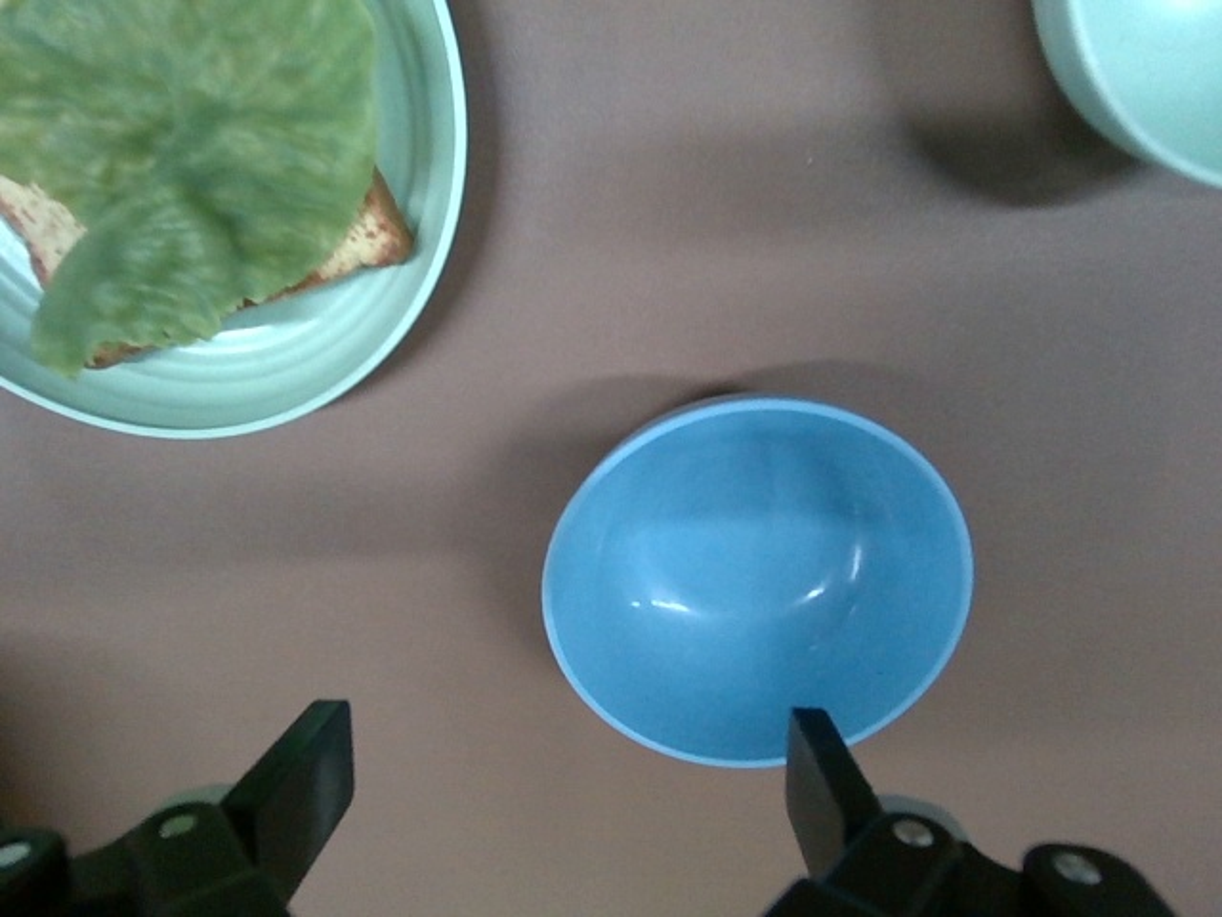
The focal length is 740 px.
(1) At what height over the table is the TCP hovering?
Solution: Around 12.9 centimetres
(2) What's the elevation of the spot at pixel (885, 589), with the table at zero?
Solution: Around 3.0 centimetres
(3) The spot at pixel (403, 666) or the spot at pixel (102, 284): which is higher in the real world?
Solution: The spot at pixel (102, 284)
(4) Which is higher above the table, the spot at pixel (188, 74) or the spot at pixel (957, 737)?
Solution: The spot at pixel (188, 74)
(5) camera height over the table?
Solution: Around 25.8 centimetres
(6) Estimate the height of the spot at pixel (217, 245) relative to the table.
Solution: Around 4.1 centimetres
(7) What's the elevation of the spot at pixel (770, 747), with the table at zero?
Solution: Around 5.0 centimetres
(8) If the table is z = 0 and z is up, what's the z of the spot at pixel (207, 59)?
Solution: Around 3.0 centimetres
